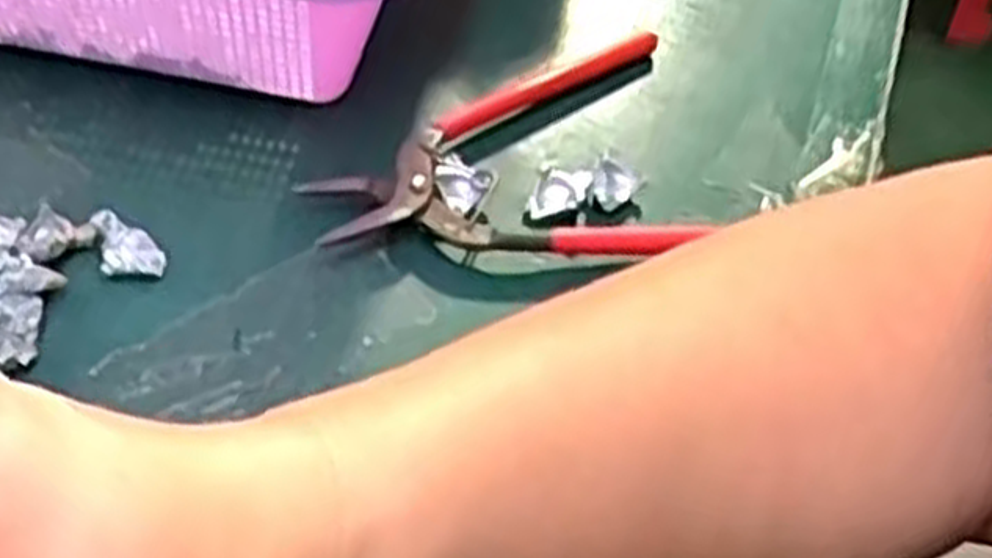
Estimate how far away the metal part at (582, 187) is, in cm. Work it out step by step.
Endpoints: (528, 197), (640, 186)
Real size ~ 3.6 cm
Apparent size = sqrt((640 - 528)**2 + (197 - 186)**2) = 113 px
Focal length ~ 1240 px
Depth = focal length * real size / apparent size = 1240 * 3.6 / 113 = 39.5 cm
